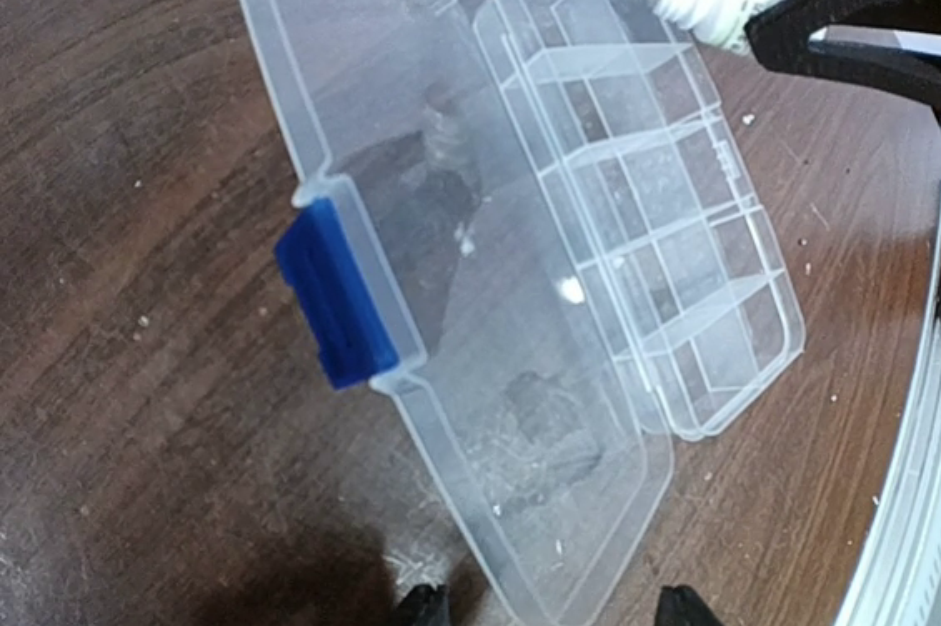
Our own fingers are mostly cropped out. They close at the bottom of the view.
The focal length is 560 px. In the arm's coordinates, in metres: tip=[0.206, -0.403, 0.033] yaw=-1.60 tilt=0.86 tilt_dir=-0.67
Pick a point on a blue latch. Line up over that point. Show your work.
Blue latch: pixel (312, 252)
Where the gripper would land: (491, 588)
Offset right in the image ≈ -0.048 m
Offset up in the image ≈ 0.055 m
Image right, in the arm's axes = (cos(yaw), sin(yaw)) = (cos(-1.60), sin(-1.60)) = (-0.029, -1.000)
Image up, in the arm's axes = (-sin(yaw), cos(yaw)) = (1.000, -0.029)
Move = offset right * image right + offset up * image up = -0.048 * (-0.029, -1.000) + 0.055 * (1.000, -0.029) = (0.056, 0.046) m
New position = tip + move = (0.206, -0.403) + (0.056, 0.046) = (0.262, -0.357) m
Length of the move = sqrt(0.056^2 + 0.046^2) = 0.072 m
Lined up already (within 0.02 m)? 0.072 >= 0.02, so no
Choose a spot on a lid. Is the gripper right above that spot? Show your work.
Lid: pixel (530, 243)
Where the gripper would land: (491, 588)
Offset right in the image ≈ 0.005 m
Offset up in the image ≈ 0.076 m
Image right, in the arm's axes = (cos(yaw), sin(yaw)) = (cos(-1.60), sin(-1.60)) = (-0.029, -1.000)
Image up, in the arm's axes = (-sin(yaw), cos(yaw)) = (1.000, -0.029)
Move = offset right * image right + offset up * image up = 0.005 * (-0.029, -1.000) + 0.076 * (1.000, -0.029) = (0.076, -0.007) m
New position = tip + move = (0.206, -0.403) + (0.076, -0.007) = (0.282, -0.410) m
Length of the move = sqrt(0.076^2 + (-0.007)^2) = 0.076 m
Lined up (within 0.02 m)? 0.076 >= 0.02, so no
